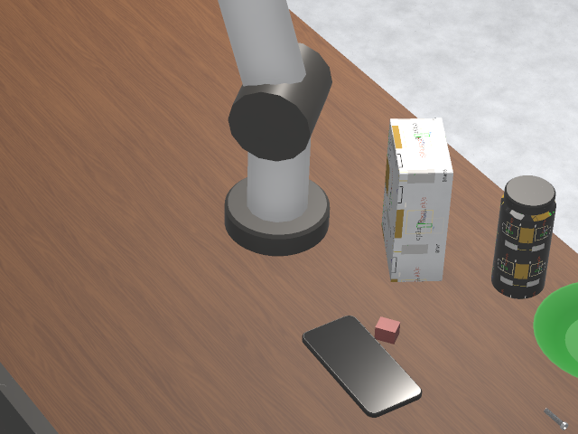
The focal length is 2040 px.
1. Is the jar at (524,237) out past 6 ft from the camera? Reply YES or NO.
YES
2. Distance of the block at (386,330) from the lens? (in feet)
8 ft
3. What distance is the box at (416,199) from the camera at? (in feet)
8 ft
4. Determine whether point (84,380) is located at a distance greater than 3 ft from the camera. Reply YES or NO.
YES
